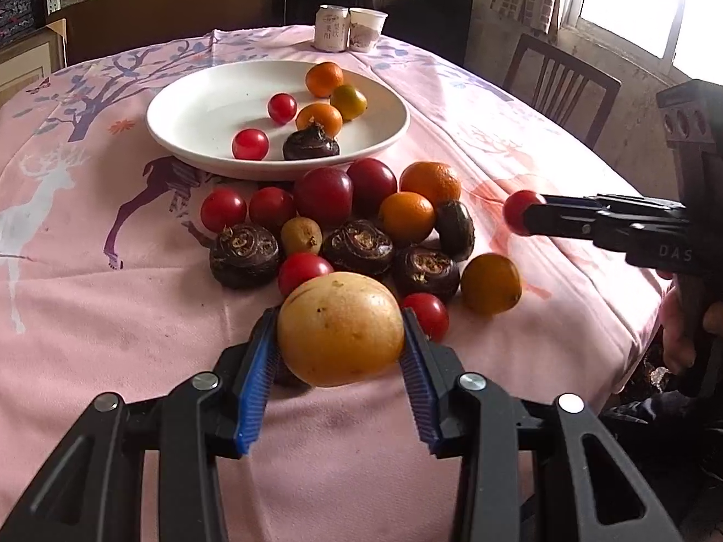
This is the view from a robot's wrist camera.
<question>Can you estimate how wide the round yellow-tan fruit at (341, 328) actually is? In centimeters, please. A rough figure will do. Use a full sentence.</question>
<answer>The span of the round yellow-tan fruit at (341, 328) from edge to edge is 4 centimeters.</answer>
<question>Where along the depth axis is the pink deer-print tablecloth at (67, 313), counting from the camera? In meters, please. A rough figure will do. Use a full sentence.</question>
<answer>Along the camera's viewing axis, the pink deer-print tablecloth at (67, 313) is 0.15 meters out.</answer>
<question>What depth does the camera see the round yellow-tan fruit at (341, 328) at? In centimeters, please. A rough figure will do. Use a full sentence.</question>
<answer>Measured from the camera, the round yellow-tan fruit at (341, 328) is 10 centimeters away.</answer>
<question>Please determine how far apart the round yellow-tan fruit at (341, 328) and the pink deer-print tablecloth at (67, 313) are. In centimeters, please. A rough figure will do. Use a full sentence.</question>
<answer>The direct distance between the round yellow-tan fruit at (341, 328) and the pink deer-print tablecloth at (67, 313) works out to 17 centimeters.</answer>
